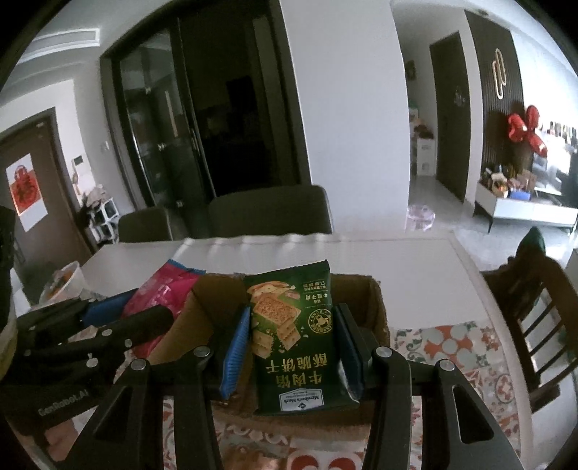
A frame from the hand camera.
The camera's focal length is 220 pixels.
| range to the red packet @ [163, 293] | 0.13m |
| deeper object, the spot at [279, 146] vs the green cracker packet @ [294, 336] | the spot at [279, 146] |
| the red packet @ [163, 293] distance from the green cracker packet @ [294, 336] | 0.09m |
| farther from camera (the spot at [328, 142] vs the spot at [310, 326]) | the spot at [328, 142] |
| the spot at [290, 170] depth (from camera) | 1.39m |
